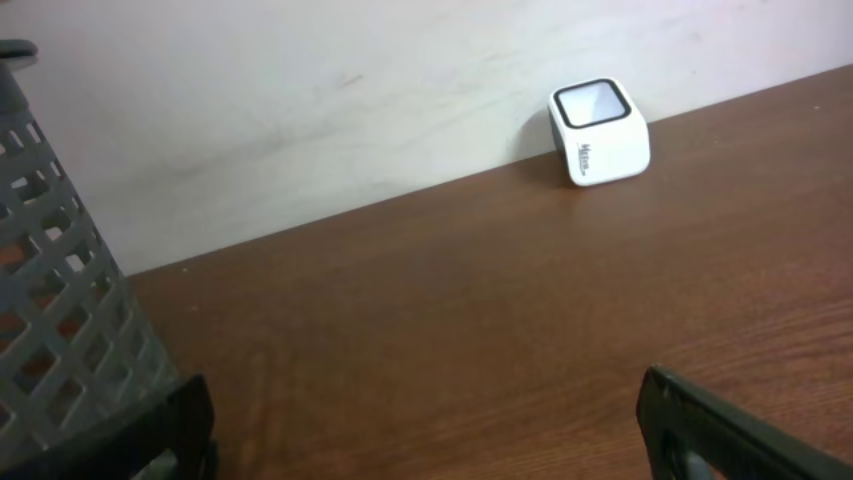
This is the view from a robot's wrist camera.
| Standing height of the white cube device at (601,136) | 2.9 inches |
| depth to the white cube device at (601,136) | 18.6 inches |
